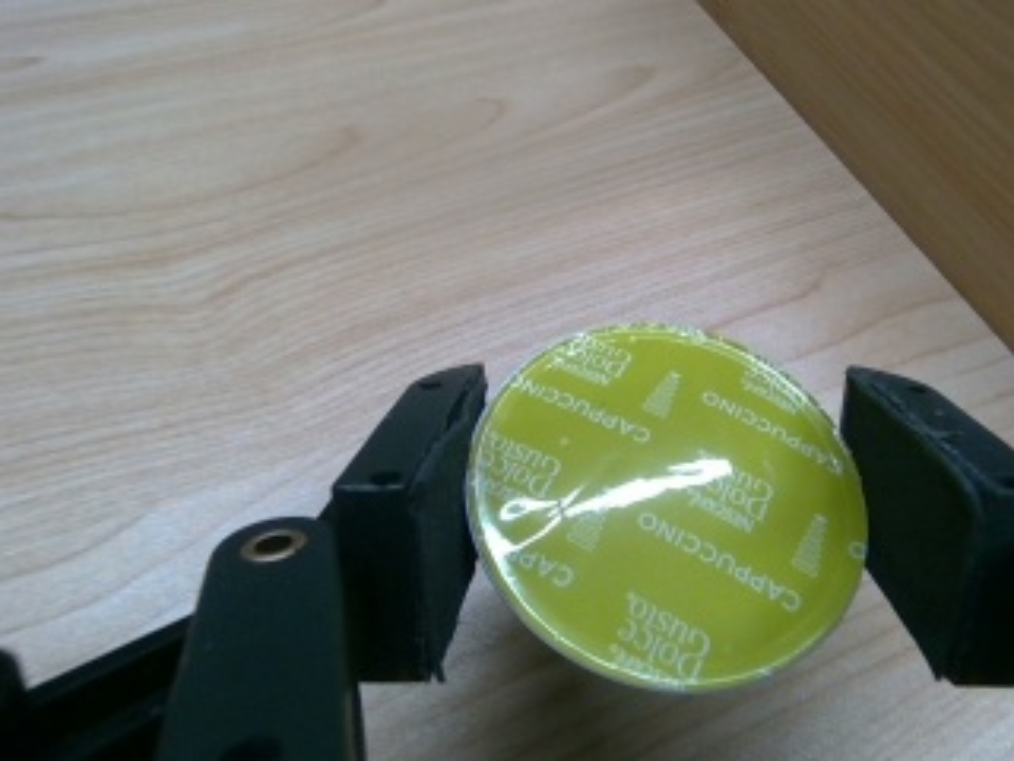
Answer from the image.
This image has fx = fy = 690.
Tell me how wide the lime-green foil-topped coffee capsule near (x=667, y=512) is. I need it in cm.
4.5 cm.
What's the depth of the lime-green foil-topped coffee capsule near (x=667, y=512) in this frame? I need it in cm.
7.5 cm.
